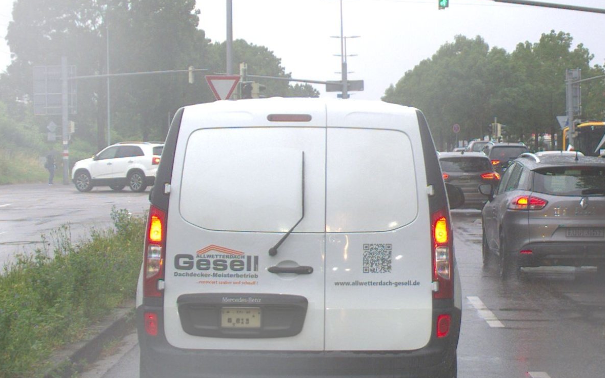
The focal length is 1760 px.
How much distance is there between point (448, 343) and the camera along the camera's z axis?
29.2ft

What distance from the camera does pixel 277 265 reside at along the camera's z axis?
8882mm

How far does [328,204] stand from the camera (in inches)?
349

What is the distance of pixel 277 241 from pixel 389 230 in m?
0.57

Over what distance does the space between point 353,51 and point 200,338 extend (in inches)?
63.7

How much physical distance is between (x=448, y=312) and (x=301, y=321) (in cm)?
74

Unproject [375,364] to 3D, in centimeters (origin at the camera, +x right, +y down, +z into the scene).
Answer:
(37, 88, 885)

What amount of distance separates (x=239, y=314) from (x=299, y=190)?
69 centimetres

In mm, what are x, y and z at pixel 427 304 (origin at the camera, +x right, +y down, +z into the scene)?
(632, 582, 8892)

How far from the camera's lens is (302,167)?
29.2ft

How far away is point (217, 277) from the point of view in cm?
891

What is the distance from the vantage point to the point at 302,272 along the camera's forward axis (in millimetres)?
8867

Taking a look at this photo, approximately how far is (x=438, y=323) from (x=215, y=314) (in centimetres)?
113

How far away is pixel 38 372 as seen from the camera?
10291 mm

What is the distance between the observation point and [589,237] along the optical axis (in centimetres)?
1915

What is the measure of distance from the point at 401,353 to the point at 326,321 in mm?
412

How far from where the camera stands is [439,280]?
8901mm

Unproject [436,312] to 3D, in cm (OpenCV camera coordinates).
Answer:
(68, 62, 889)
